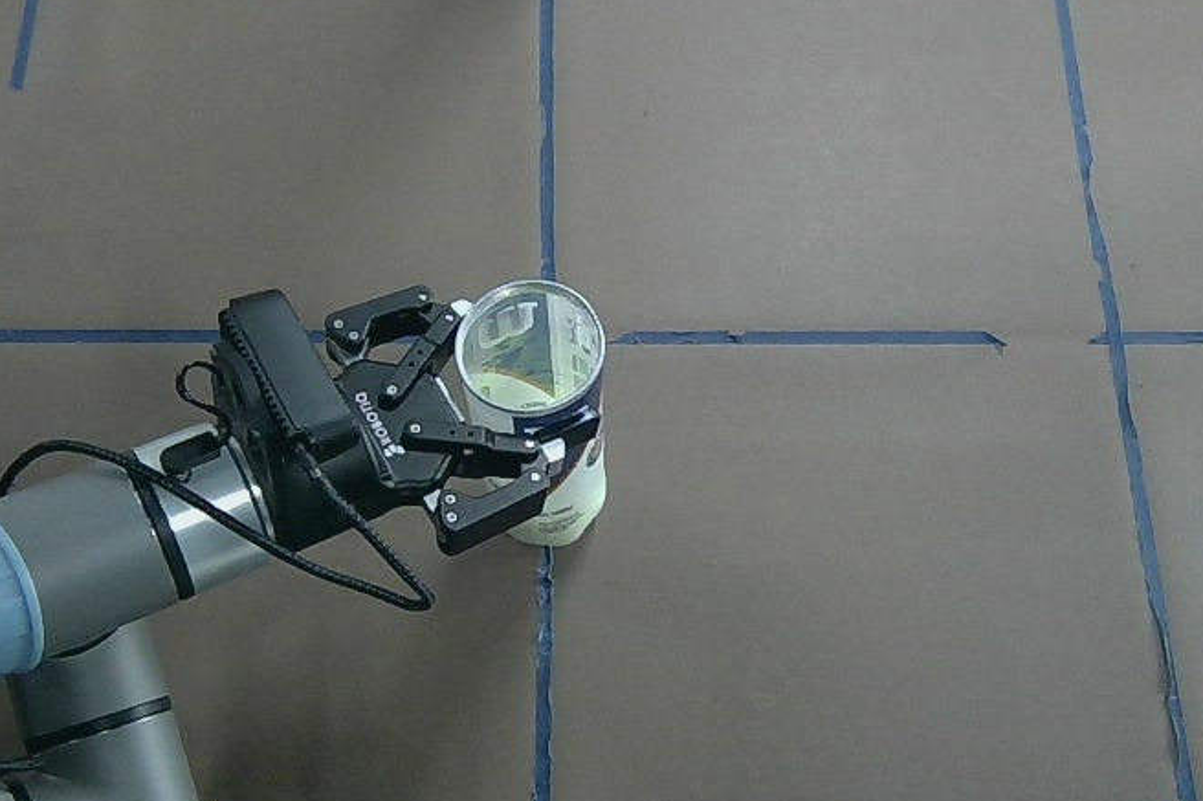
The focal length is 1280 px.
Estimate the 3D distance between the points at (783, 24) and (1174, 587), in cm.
50.7
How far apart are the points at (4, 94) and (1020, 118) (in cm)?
76.8
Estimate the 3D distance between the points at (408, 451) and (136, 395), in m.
0.333
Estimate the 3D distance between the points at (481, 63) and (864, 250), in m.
0.324
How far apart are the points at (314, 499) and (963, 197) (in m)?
0.572
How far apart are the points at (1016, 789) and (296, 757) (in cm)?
44.6
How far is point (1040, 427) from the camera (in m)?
0.880
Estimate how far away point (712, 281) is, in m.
0.915
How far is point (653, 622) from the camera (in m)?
0.826
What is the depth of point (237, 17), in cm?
98.8
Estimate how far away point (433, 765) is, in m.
0.794
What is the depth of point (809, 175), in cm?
94.3
